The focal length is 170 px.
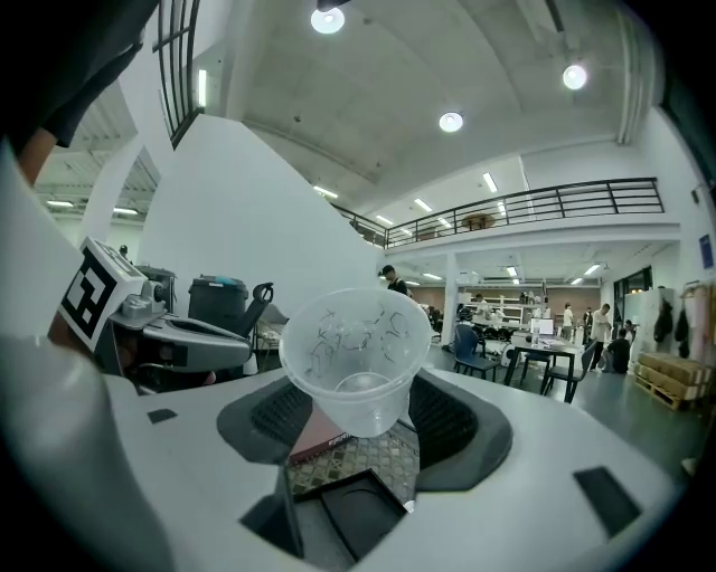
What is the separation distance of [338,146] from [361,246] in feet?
14.238

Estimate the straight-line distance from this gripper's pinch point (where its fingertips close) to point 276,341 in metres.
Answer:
1.761

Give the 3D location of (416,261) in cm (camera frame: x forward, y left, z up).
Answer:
(526.5, -185.9, 76.2)

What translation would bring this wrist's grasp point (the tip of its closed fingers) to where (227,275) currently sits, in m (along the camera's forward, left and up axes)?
(1.746, 1.674, 0.184)

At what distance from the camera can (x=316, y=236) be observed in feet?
8.926

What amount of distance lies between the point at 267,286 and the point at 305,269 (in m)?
1.452

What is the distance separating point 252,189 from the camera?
2.024 meters

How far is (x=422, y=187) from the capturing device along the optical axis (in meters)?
4.959

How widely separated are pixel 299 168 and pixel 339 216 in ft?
15.985

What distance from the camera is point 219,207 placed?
1.763 m

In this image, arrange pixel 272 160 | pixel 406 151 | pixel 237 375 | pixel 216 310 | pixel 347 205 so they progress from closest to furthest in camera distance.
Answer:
pixel 237 375, pixel 216 310, pixel 272 160, pixel 406 151, pixel 347 205

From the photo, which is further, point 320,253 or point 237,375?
point 320,253

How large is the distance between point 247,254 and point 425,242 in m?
4.209

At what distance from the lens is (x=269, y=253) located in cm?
221.7

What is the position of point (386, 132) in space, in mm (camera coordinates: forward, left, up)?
(4077, -837, 4671)

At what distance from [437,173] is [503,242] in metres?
2.988

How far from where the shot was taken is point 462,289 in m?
3.972

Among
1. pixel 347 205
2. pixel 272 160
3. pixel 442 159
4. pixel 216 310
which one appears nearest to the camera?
pixel 216 310

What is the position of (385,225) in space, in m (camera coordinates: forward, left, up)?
(8.808, -1.429, 3.281)

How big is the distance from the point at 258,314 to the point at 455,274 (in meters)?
4.096

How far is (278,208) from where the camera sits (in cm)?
228.6

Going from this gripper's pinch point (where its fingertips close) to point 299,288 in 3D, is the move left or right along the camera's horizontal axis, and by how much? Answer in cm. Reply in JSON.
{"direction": "left", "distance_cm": 91.2}

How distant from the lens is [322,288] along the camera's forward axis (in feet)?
9.242

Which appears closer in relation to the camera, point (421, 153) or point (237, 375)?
point (237, 375)

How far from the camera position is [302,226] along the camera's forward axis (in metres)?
2.559

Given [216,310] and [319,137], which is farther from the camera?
[319,137]

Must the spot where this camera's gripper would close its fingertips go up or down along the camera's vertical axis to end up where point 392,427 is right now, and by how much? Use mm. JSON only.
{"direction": "down", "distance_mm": 363}
